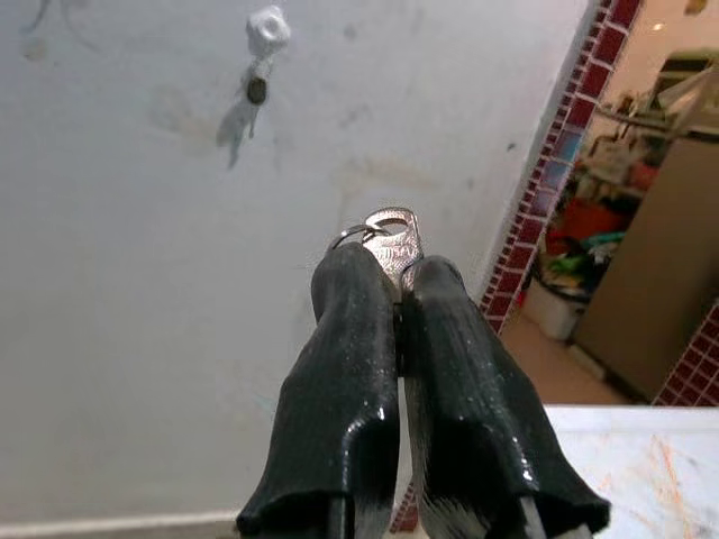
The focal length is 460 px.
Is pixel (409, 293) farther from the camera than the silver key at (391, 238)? No
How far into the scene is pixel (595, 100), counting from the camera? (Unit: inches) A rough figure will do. 30 inches
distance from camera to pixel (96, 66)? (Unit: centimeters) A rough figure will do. 59 centimeters
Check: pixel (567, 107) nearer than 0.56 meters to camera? No
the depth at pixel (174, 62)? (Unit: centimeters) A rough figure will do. 61 centimeters
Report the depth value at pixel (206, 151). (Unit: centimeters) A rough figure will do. 66 centimeters
